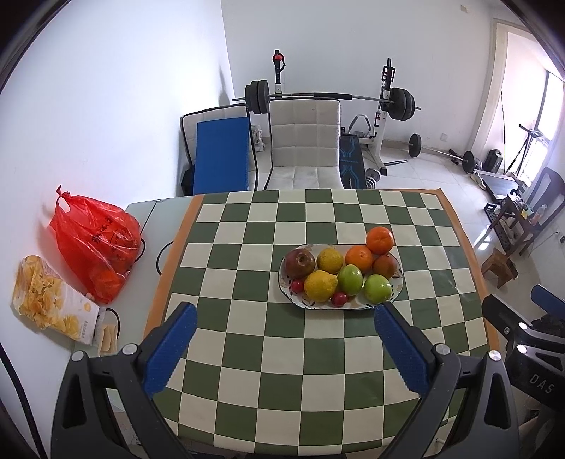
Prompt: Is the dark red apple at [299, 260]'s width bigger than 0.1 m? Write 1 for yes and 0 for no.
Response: 0

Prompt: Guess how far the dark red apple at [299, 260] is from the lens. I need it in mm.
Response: 420 mm

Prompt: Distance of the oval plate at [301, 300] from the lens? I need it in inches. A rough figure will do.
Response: 17 in

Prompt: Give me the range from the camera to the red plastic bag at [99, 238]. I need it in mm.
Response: 387 mm

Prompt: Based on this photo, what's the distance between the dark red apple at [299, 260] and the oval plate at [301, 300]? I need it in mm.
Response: 80 mm

